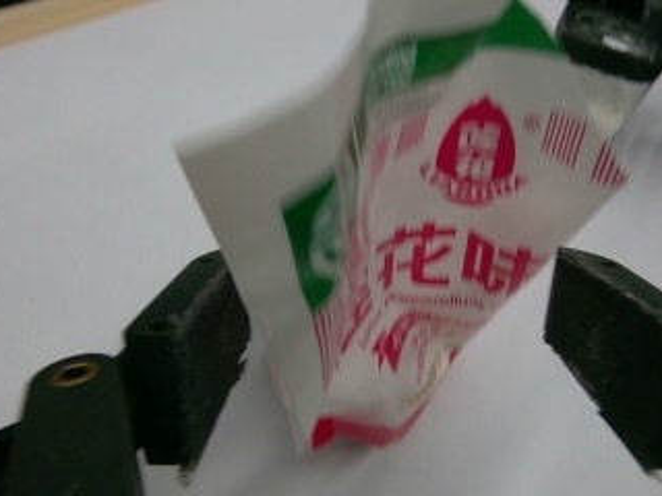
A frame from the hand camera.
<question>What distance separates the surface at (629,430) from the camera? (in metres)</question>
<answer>0.075 m</answer>
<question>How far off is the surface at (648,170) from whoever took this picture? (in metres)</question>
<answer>0.341 m</answer>
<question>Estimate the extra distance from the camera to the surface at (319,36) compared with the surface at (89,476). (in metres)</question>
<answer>0.360 m</answer>
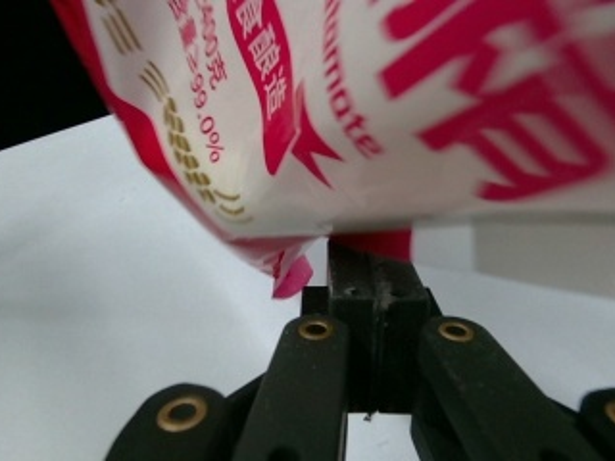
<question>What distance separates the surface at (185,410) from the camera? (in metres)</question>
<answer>0.060 m</answer>
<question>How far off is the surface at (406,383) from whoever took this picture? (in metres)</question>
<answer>0.078 m</answer>
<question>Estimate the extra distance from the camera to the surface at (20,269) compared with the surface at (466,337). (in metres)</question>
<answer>0.186 m</answer>
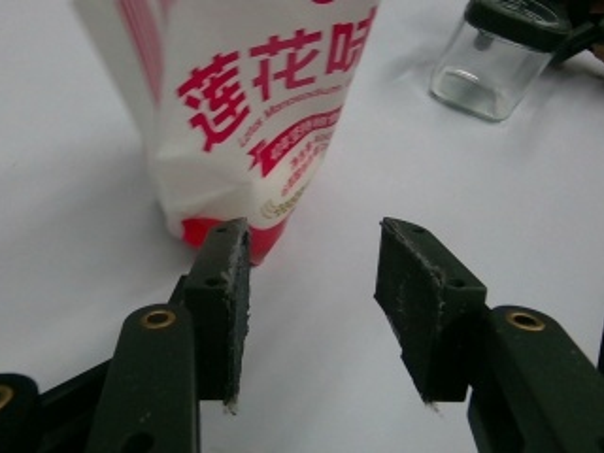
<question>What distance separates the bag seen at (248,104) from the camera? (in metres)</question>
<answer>0.138 m</answer>
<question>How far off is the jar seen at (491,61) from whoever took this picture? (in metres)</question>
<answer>0.327 m</answer>
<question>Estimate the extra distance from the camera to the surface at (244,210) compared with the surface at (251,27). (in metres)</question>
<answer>0.042 m</answer>
